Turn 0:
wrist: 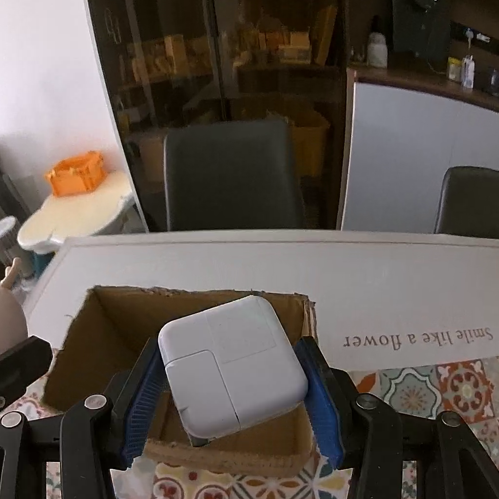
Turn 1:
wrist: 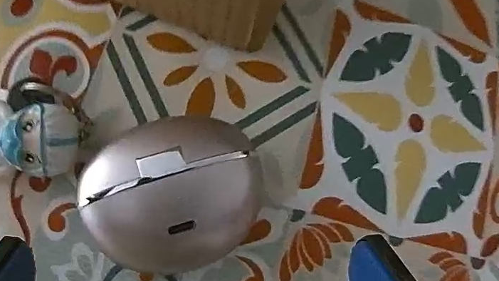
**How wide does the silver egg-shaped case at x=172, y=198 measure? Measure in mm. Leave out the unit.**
62

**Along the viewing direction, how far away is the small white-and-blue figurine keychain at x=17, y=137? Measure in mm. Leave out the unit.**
142

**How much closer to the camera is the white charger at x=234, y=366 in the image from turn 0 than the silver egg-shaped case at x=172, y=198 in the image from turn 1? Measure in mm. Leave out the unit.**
40

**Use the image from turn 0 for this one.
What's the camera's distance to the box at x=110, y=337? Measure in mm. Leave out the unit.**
337

